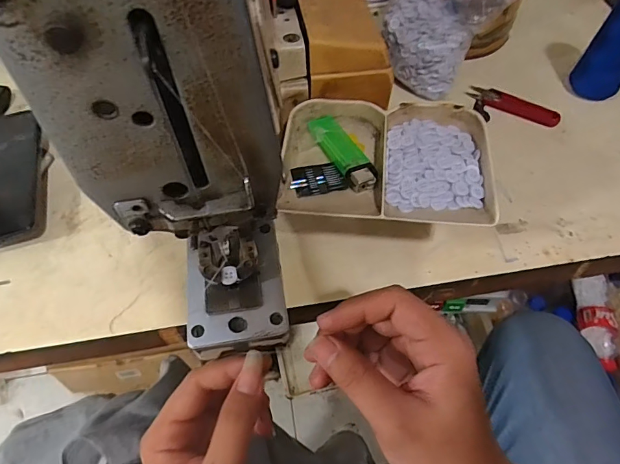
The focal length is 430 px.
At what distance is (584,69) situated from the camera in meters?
0.470

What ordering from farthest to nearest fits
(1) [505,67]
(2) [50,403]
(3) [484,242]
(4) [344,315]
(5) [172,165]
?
(2) [50,403], (1) [505,67], (3) [484,242], (4) [344,315], (5) [172,165]

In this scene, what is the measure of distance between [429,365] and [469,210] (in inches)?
4.84

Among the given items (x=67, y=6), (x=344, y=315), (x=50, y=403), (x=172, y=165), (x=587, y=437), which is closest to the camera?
(x=67, y=6)

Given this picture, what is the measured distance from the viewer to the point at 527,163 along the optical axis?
0.442 meters

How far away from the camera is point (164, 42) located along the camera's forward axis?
11.5cm

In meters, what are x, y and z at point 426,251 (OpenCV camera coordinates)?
(0.106, 0.018, 0.393)

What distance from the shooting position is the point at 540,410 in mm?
469

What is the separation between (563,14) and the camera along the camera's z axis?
1.891ft

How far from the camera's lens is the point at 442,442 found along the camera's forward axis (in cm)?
22.6

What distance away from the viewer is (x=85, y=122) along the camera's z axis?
0.131 m

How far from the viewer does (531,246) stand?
39.1 centimetres

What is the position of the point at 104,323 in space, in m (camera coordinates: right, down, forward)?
(-0.177, 0.079, 0.372)

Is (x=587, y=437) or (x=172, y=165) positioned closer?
(x=172, y=165)

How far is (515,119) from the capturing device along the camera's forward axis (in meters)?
0.467

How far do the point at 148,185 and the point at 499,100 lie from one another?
17.41 inches

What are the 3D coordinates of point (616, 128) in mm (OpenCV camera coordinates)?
(327, -110, 460)

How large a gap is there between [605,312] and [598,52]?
0.537 m

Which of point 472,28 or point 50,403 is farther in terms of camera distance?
point 50,403

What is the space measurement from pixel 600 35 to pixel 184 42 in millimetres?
492

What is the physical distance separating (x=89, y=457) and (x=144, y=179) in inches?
12.80

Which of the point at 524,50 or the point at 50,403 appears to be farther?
the point at 50,403

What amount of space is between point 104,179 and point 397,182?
0.724 ft
